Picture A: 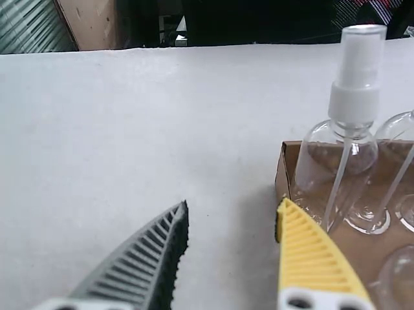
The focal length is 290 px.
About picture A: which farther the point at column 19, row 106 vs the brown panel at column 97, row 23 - the brown panel at column 97, row 23
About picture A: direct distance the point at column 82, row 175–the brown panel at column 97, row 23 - 102.6 cm
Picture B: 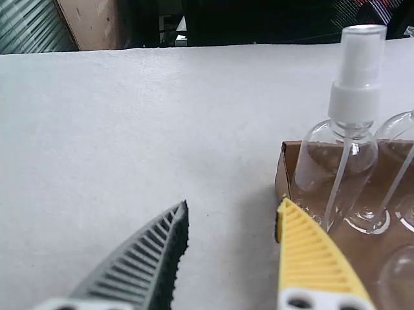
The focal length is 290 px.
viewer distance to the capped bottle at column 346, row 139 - 16.2 cm
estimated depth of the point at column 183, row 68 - 39.6 cm
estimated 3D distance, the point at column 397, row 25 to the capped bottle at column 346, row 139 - 57.6 cm
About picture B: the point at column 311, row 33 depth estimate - 59.0 cm
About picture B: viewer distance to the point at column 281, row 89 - 35.8 cm
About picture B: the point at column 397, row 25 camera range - 58.1 cm
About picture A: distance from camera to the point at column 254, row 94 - 35.3 cm
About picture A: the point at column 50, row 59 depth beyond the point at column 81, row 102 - 7.1 cm
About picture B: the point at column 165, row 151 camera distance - 29.4 cm
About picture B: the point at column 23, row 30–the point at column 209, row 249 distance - 92.3 cm
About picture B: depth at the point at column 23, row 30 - 84.0 cm
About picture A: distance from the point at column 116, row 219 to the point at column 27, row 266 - 7.0 cm
